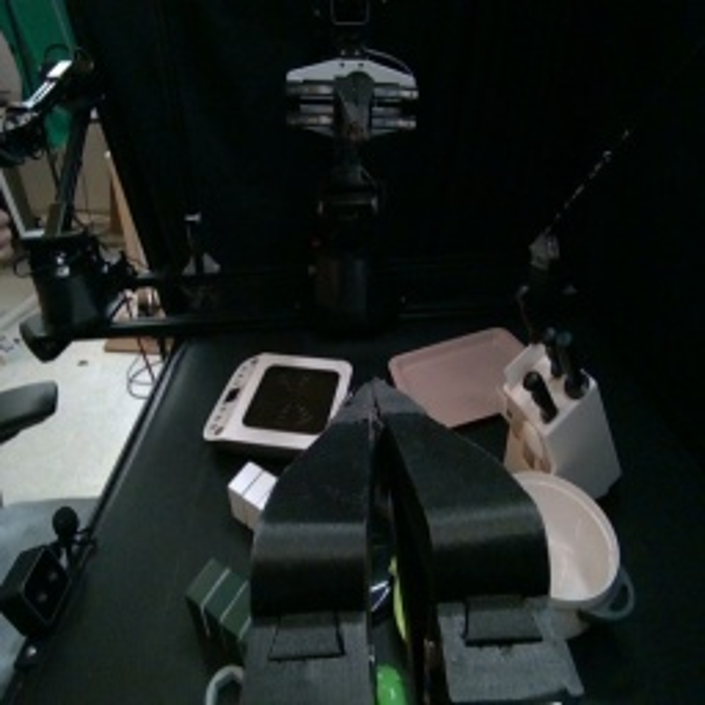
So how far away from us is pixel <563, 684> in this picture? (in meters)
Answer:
0.063 m
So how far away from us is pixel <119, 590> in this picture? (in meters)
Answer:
0.440 m
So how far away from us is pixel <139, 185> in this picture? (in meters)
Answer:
0.774 m
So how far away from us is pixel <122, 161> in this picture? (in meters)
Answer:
0.745 m
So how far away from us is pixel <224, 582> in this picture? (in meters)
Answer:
0.397 m
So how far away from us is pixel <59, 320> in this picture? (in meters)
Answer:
0.696 m
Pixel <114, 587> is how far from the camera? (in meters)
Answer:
0.442 m
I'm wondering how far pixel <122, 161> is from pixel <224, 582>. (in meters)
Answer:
0.606 m
